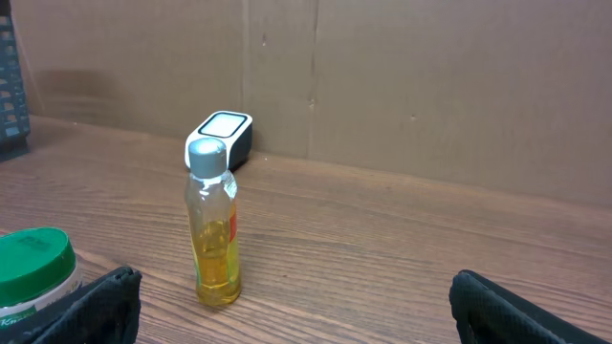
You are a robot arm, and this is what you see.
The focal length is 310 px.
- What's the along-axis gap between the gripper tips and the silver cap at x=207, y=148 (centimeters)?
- 17 centimeters
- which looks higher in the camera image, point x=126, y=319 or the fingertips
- the fingertips
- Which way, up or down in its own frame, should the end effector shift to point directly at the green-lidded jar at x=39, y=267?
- down
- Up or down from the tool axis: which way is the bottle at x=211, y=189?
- down
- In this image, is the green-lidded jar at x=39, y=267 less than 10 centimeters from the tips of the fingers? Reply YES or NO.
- NO
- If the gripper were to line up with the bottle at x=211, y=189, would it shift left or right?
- left
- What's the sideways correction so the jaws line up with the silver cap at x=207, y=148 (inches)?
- left: 3 inches
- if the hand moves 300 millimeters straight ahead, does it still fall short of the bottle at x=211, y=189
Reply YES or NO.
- NO
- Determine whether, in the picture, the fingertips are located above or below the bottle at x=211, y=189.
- below
